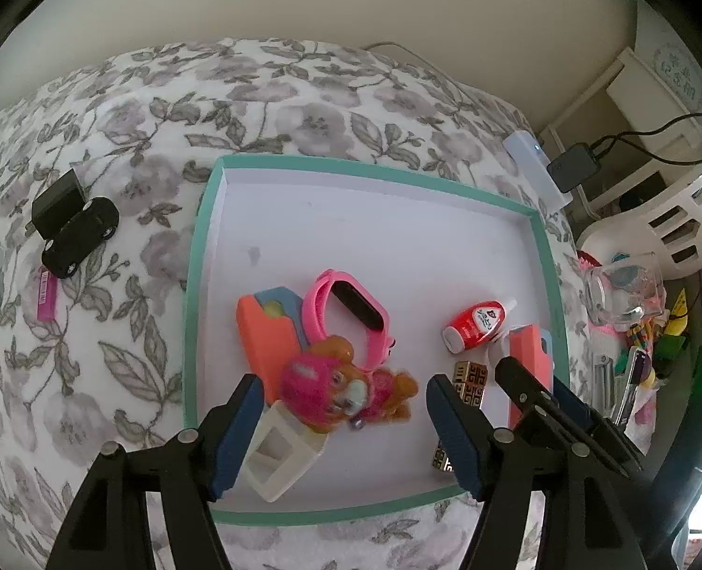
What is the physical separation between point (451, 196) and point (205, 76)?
0.290 m

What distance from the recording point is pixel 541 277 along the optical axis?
0.233 meters

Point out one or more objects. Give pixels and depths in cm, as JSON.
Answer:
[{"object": "blurred pup toy", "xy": [347, 392], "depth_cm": 11.9}, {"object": "teal-rimmed tray", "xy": [198, 283], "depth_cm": 14.8}]

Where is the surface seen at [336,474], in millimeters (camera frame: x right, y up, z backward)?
(-8, -118, -152)

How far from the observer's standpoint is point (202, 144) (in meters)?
0.200

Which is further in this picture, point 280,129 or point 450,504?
point 280,129

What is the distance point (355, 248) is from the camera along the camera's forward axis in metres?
0.201

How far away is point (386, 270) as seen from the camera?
202mm

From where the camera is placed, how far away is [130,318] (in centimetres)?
14.9

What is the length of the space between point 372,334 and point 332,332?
0.025 meters

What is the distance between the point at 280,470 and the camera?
0.119m

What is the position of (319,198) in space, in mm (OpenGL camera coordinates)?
(-23, 64, -206)

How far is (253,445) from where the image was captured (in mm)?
127

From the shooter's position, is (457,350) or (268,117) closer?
(457,350)

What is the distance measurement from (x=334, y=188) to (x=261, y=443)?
17.9 centimetres

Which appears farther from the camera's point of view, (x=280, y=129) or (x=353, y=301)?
(x=280, y=129)

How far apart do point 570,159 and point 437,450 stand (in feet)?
1.096

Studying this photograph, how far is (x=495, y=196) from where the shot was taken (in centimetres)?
22.2
